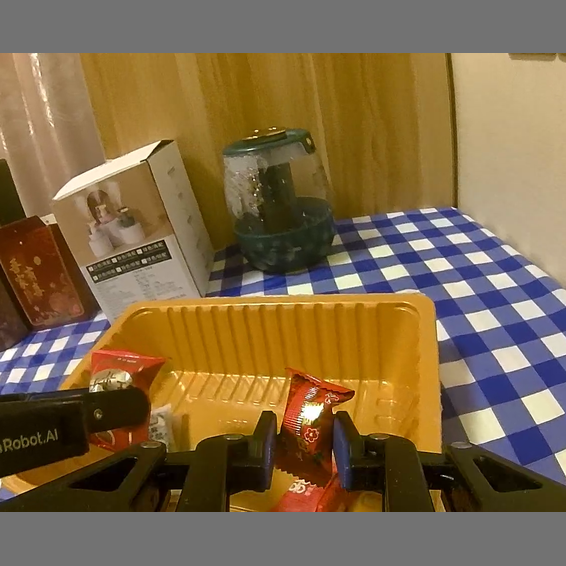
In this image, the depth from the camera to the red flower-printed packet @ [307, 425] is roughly 0.132m.
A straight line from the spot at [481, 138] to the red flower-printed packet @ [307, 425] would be 0.485m long.
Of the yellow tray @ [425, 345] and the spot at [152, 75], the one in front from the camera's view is the yellow tray @ [425, 345].
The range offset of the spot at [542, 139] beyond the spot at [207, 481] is 0.249m.
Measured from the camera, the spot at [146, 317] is 0.338m away.
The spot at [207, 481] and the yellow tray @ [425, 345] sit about 0.180m from each other.
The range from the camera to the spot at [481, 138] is 0.444m.
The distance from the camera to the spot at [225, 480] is 0.070m.
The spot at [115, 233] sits 0.393m from the camera.
